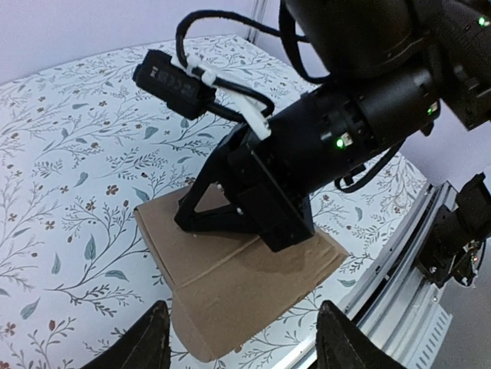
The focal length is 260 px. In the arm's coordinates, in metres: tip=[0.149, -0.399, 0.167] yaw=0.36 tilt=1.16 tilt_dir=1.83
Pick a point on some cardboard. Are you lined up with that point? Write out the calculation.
Cardboard: at (232, 287)
Spot straight below the gripper: (218, 335)
Error right in the picture ≈ 0.008 m
Error up in the picture ≈ 0.033 m
Picture right, in the arm's axes = (cos(yaw), sin(yaw)) = (cos(0.36), sin(0.36)) = (0.936, 0.352)
Picture up, in the arm's axes = (-sin(yaw), cos(yaw)) = (-0.352, 0.936)
Move = error right × picture right + error up × picture up = 0.008 × (0.936, 0.352) + 0.033 × (-0.352, 0.936) = (-0.004, 0.034) m
Goal = tip + move = (0.149, -0.399) + (-0.004, 0.034) = (0.145, -0.365) m
Distance to move = √((-0.004)² + 0.034²) = 0.034 m
Lined up (within 0.02 m)? 0.034 ≥ 0.02, so no
